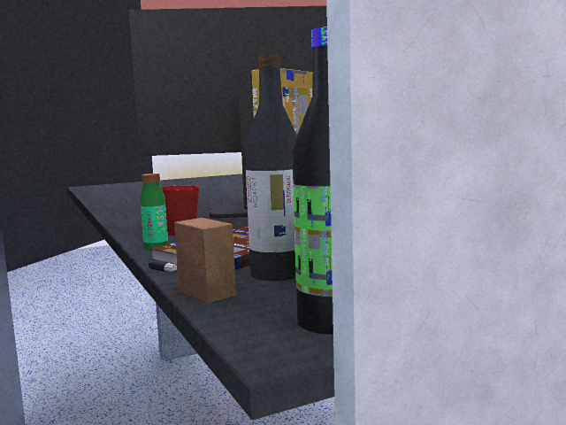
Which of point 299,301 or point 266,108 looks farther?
point 266,108

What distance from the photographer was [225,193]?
5.548ft

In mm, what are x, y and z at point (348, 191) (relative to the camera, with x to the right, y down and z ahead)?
(31, -10, 260)

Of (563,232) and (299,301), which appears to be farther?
(299,301)

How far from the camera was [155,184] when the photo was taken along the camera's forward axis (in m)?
0.93

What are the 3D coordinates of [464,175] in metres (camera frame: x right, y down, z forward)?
(0.096, -0.019, 0.286)

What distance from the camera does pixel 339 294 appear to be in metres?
0.28

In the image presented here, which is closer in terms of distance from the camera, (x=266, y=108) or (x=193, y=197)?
(x=266, y=108)

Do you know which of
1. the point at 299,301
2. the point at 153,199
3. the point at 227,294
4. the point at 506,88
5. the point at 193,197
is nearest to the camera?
the point at 506,88

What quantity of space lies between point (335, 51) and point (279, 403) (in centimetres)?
31.1

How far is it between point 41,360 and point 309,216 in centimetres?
248.8

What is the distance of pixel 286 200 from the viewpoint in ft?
2.37

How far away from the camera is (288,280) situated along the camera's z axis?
740mm

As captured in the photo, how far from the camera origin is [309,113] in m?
0.54

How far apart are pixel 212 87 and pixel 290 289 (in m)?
0.72

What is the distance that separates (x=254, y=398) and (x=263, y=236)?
0.31 m

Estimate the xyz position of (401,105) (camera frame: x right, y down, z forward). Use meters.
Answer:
(0.058, -0.052, 0.262)

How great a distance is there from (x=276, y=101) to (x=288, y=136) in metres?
0.05

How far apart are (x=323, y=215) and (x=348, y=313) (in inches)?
10.32

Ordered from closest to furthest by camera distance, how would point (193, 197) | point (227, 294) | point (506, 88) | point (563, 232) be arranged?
point (506, 88) → point (563, 232) → point (227, 294) → point (193, 197)

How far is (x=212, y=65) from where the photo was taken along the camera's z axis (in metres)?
1.27

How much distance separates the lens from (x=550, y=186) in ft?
1.04

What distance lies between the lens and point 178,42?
1258mm
